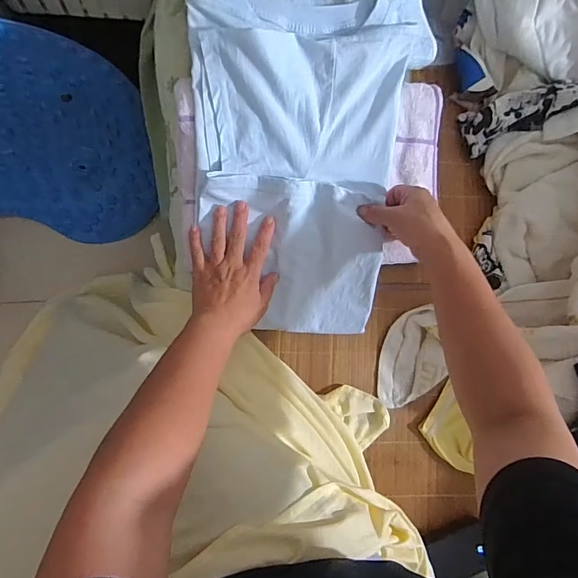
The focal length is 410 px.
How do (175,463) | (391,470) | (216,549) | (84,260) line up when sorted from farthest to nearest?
1. (84,260)
2. (391,470)
3. (216,549)
4. (175,463)

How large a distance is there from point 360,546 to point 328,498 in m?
0.060

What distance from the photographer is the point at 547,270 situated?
57.6 centimetres

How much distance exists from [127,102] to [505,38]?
2.053 ft

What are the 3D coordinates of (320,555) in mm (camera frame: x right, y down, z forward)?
(32, 269, 390)

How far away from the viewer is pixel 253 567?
372 millimetres

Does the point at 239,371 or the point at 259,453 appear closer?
the point at 259,453

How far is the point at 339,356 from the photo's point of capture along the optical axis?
58.8cm

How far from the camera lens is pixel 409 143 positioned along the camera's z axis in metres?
0.554

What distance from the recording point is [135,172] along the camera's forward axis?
2.955 ft

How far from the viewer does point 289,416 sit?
1.692ft

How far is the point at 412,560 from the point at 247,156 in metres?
0.550

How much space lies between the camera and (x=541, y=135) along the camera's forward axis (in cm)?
59.8

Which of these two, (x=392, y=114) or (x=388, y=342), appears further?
(x=388, y=342)

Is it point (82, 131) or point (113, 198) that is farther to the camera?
point (113, 198)

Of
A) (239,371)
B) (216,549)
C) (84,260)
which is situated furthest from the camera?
(84,260)

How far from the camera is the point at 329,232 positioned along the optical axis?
52.0 cm

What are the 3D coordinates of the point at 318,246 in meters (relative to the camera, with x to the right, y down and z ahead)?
(0.038, -0.053, 0.527)

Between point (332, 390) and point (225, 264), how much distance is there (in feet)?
0.784

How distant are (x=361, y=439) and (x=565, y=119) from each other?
0.525m

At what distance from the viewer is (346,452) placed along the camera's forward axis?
54.1cm

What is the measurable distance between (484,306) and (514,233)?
0.242m

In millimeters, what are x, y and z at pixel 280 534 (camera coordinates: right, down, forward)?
(-8, 248, 389)
